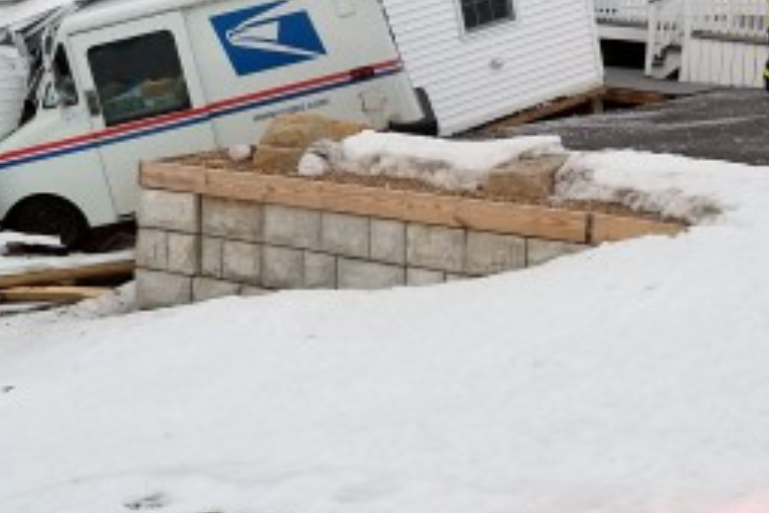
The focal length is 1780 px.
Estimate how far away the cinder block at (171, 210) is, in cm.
1097.7
